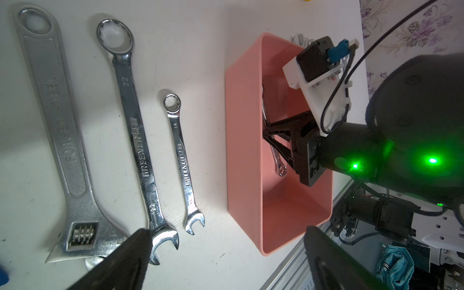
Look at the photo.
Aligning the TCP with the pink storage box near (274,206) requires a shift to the right.
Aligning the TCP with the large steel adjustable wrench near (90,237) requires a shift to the left.
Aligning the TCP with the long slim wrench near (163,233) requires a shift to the left.
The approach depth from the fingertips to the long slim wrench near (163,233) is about 2.7 inches.
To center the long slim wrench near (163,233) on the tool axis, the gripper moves 3.2 inches to the left and 3.7 inches down.
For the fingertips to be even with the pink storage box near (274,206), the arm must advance 5.6 inches.
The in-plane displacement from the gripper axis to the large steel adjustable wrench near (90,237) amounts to 5.4 inches to the left and 2.4 inches down.
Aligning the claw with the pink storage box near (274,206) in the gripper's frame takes 3.1 inches to the right and 5.2 inches down.
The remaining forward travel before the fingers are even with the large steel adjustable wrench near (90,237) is 1.6 inches.
